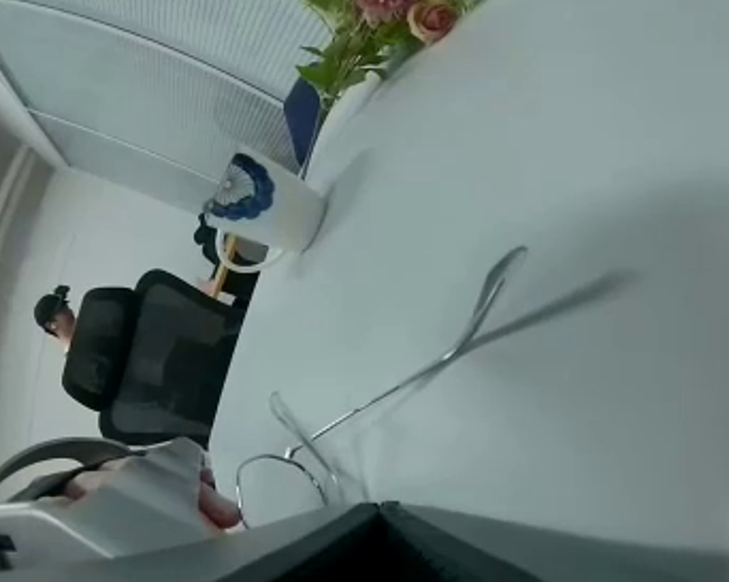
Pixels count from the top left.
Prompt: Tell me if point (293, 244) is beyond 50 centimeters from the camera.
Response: nope

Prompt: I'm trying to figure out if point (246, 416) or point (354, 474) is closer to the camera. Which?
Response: point (354, 474)

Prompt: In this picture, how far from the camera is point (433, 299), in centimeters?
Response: 13 centimeters

